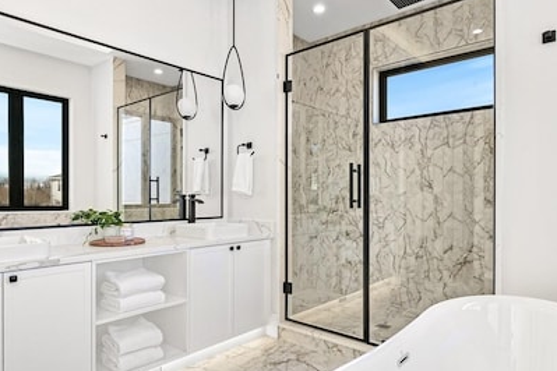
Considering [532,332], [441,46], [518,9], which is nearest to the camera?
[532,332]

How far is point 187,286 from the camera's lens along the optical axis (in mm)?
2470

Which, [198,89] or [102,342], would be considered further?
[198,89]

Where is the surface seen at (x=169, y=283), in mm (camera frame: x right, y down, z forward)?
(-746, 671, 2564)

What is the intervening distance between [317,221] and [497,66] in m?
1.63

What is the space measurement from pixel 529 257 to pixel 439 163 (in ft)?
3.05

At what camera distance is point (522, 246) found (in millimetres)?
2099

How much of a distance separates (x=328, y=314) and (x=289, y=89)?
71.4 inches

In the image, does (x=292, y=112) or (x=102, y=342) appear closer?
(x=102, y=342)

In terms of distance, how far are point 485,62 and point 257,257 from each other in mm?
2065

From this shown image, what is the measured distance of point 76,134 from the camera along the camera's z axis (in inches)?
93.1

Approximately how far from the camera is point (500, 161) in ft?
7.09

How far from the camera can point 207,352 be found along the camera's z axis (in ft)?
8.55

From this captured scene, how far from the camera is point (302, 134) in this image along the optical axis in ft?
10.5

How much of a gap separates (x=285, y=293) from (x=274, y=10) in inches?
89.5

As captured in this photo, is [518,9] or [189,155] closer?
[518,9]

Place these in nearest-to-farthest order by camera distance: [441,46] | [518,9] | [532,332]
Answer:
[532,332], [518,9], [441,46]

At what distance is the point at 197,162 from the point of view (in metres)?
3.12

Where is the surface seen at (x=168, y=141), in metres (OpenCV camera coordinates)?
(-0.85, -0.33, 2.91)

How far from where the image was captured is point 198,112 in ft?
10.3

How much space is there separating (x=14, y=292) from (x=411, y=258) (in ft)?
8.47

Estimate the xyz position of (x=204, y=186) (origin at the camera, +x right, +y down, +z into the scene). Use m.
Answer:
(-0.62, 0.01, 3.16)

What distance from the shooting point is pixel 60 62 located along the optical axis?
7.61ft
